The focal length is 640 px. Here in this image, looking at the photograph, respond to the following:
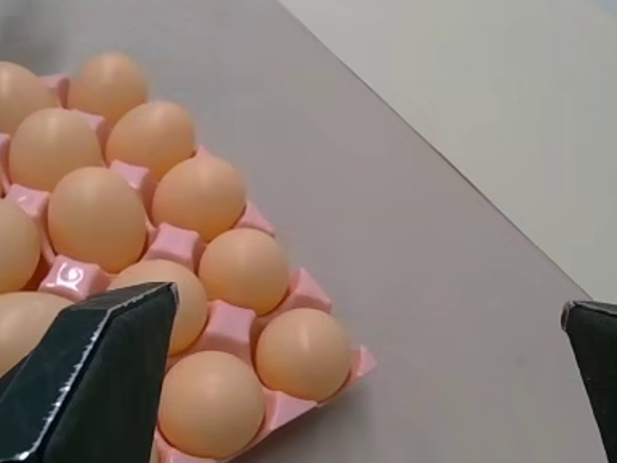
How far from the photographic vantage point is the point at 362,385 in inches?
11.45

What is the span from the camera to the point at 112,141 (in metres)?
0.323

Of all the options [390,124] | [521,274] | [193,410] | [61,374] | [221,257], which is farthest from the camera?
[390,124]

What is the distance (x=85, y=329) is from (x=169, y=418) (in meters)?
0.164

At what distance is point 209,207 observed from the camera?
29.5 cm

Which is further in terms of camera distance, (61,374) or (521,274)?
(521,274)

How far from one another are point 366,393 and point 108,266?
0.128 meters

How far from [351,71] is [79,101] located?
22.6 cm

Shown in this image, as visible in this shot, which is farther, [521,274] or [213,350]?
[521,274]

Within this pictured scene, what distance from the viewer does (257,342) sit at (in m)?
0.265

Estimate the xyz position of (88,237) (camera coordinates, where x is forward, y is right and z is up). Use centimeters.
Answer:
(26.9, -9.2, -0.3)

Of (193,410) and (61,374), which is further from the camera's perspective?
(193,410)

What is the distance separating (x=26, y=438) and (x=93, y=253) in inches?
8.70

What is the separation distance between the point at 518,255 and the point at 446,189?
0.214ft

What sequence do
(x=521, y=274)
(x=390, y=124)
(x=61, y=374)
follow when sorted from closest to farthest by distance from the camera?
(x=61, y=374) < (x=521, y=274) < (x=390, y=124)

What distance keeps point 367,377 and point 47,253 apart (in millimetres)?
153

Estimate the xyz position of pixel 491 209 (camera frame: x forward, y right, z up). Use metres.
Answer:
(0.408, 0.119, 0.014)

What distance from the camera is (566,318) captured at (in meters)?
0.100

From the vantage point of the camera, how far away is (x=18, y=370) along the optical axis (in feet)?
0.219

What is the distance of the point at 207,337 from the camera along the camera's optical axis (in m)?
0.254

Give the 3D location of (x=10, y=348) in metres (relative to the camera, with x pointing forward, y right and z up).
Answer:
(0.219, -0.103, -0.041)

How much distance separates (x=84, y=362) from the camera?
67 millimetres

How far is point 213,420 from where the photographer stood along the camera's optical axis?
0.221 meters
